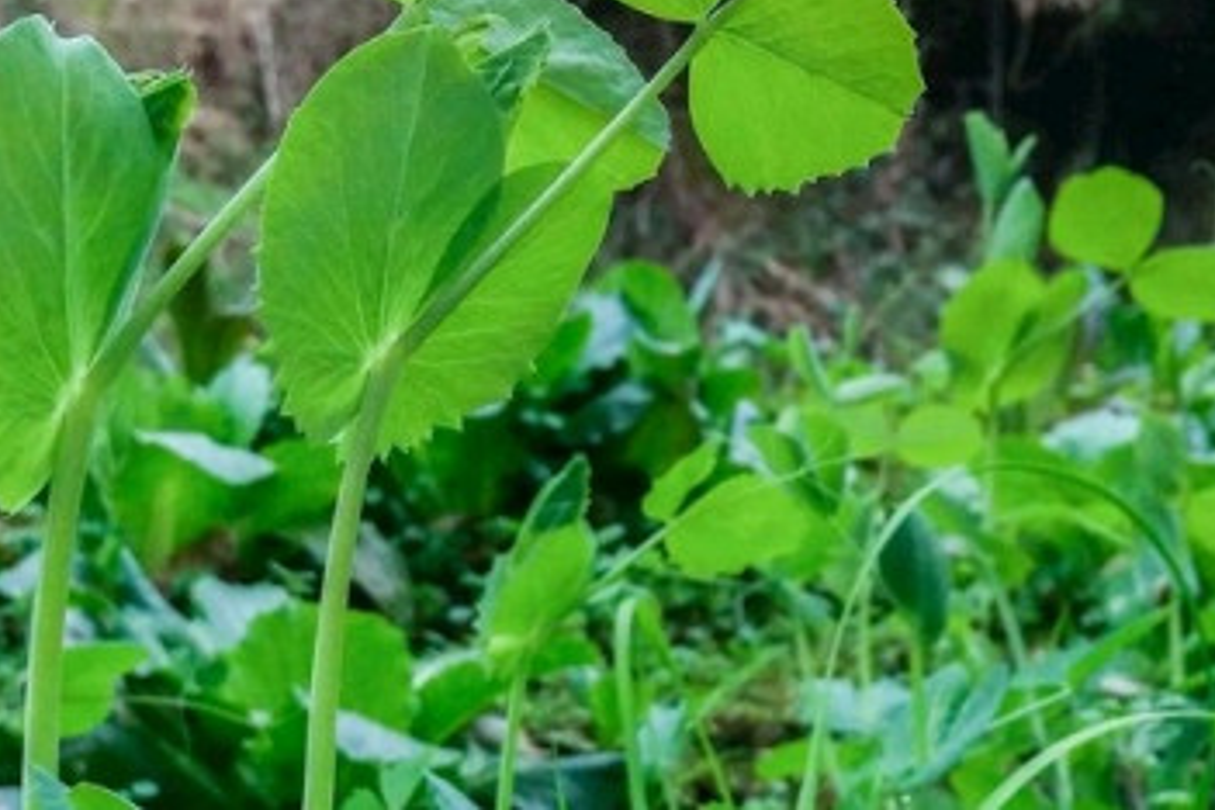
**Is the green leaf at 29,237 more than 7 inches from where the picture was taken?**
yes

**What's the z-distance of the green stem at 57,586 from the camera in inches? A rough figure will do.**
15 inches

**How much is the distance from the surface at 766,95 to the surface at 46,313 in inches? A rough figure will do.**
4 inches

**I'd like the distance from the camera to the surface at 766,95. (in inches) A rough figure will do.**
16 inches

